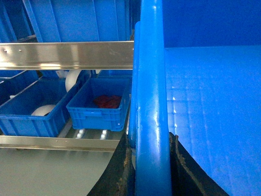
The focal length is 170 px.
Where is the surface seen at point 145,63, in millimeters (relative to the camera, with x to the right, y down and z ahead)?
(7, -23, 98)

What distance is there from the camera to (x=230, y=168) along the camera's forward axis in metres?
0.206

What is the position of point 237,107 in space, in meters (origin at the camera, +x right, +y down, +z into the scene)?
(0.153, 0.008, 0.245)

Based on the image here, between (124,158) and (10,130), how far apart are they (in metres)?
1.074

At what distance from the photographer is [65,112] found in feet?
3.143

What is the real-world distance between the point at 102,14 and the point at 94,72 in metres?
0.639

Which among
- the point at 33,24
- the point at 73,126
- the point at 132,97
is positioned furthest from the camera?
the point at 73,126

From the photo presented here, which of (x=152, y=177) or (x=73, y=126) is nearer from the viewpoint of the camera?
(x=152, y=177)

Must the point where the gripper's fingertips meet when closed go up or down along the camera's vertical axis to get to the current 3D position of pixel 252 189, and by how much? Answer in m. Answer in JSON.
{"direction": "down", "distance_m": 0.080}

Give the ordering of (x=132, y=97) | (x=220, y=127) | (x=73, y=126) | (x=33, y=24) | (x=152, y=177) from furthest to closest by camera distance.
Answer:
(x=73, y=126), (x=33, y=24), (x=220, y=127), (x=132, y=97), (x=152, y=177)

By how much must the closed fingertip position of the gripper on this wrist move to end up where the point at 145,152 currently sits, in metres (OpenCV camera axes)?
(-0.004, 0.001, -0.026)

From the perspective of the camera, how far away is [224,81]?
0.866 ft

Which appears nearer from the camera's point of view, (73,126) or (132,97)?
(132,97)

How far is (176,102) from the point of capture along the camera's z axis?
0.828ft

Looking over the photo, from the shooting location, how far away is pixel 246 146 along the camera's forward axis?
0.220 meters

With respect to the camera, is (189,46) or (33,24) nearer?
(189,46)

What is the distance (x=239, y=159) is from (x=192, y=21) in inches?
8.43

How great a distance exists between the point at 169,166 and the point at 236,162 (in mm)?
185

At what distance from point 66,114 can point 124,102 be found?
13.64 inches

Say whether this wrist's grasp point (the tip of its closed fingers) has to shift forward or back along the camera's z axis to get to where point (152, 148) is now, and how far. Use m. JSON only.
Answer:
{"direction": "back", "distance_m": 0.024}

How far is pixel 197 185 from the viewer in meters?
0.062

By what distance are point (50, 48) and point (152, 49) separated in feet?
1.795

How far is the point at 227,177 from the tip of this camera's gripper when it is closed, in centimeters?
16.1

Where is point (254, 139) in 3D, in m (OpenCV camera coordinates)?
(0.166, 0.052, 0.225)

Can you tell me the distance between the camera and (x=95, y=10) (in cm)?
51.6

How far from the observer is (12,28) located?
661 mm

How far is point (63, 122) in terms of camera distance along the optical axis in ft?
3.106
